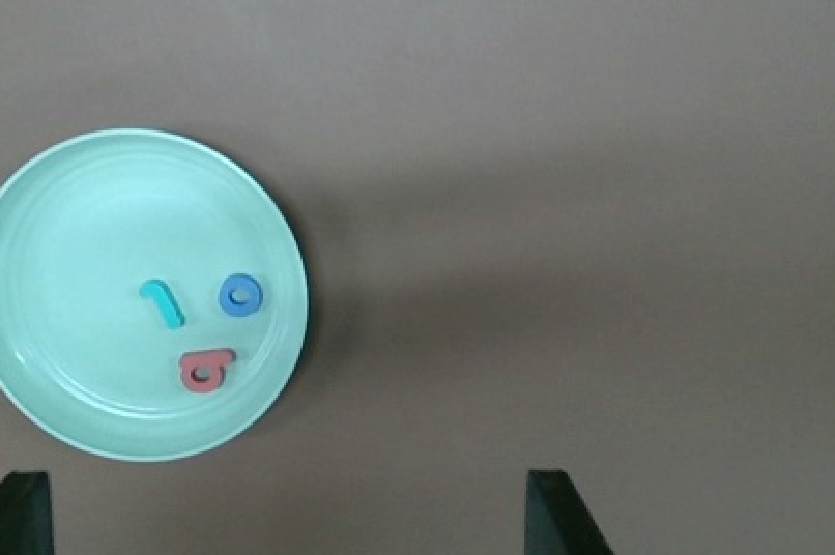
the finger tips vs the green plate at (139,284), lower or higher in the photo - lower
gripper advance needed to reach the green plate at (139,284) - 31.7 cm
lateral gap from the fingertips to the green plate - 11.2 cm left
